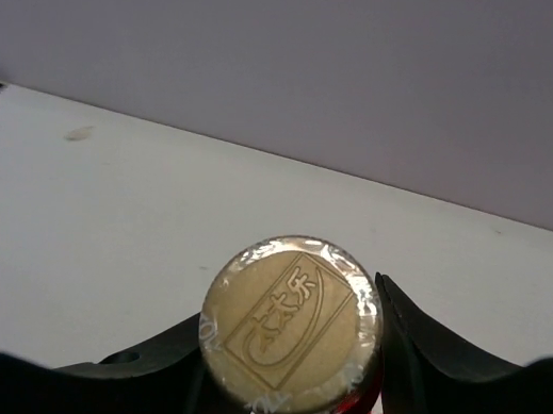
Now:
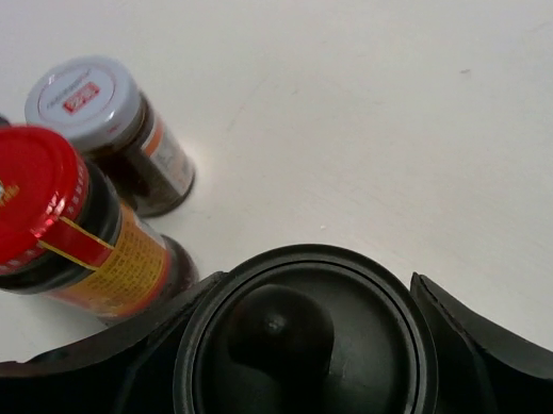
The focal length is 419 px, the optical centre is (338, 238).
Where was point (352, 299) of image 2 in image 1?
moved
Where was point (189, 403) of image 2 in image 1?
on the gripper
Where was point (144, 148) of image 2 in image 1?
out of view
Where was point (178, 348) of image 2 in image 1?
on the gripper
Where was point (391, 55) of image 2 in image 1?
[144, 263]
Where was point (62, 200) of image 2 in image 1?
out of view
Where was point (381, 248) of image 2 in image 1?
out of view
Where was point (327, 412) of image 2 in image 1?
out of view
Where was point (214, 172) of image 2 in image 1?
out of view
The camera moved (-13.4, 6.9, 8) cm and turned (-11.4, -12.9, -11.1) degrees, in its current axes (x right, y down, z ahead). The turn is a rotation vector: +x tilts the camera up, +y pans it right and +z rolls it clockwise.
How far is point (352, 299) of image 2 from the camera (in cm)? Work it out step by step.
Same point in image 1: it moved, so can't triangulate
Depth by eye ≈ 9.4 cm
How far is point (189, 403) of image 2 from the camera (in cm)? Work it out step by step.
Same point in image 1: it moves with the camera, so can't triangulate
Depth by eye ≈ 8.5 cm
